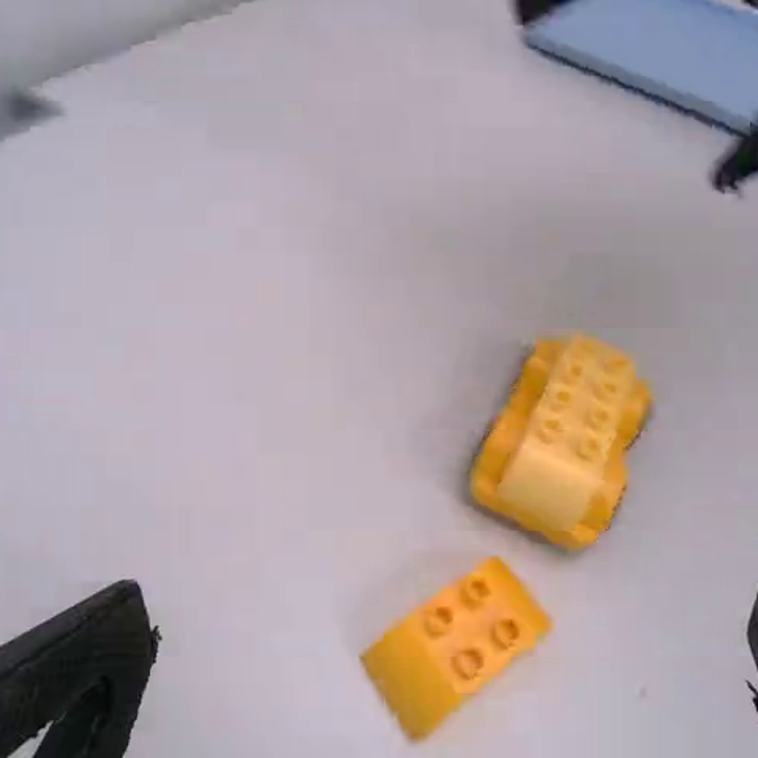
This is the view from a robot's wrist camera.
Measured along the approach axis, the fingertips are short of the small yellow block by 7.2 centimetres.
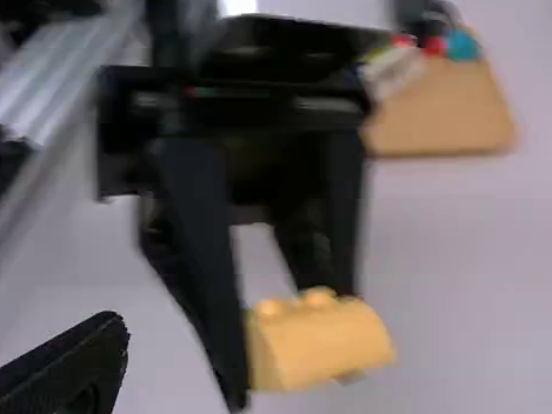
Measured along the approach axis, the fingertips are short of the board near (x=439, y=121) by 40.9 centimetres.
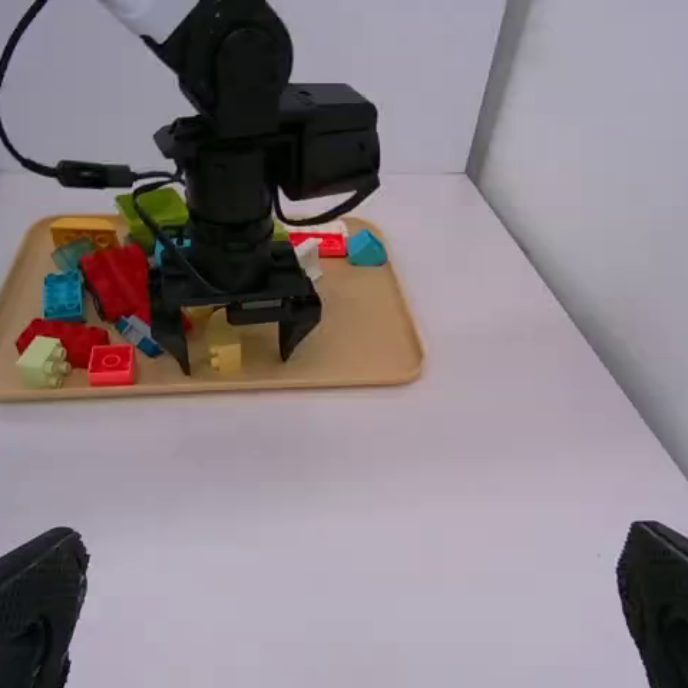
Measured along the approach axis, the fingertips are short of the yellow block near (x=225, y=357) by 34.5 centimetres.
